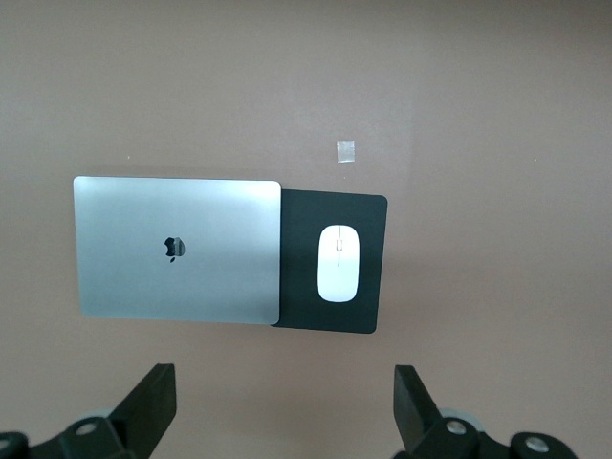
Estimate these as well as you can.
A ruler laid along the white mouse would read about 4.5 in.
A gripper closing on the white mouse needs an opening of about 2.3 in.
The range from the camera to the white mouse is 21.0 in.
